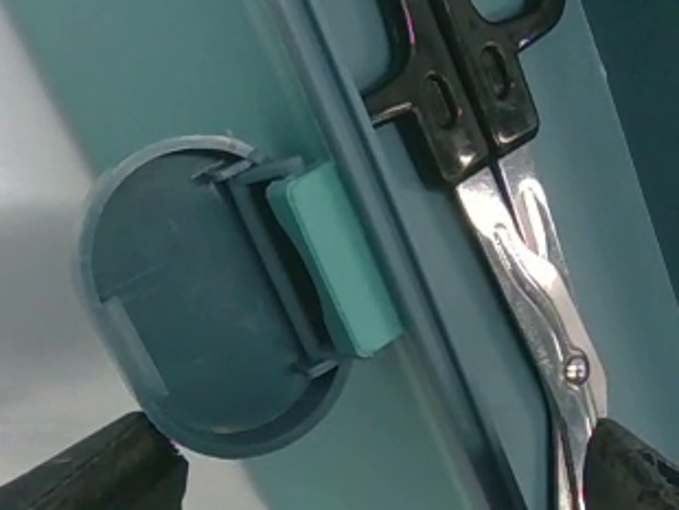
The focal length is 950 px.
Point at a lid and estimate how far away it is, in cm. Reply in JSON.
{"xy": [204, 303], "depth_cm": 13.5}
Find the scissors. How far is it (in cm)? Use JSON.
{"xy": [450, 93], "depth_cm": 16.0}
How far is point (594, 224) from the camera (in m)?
0.187
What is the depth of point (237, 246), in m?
0.137
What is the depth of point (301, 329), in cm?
13.9
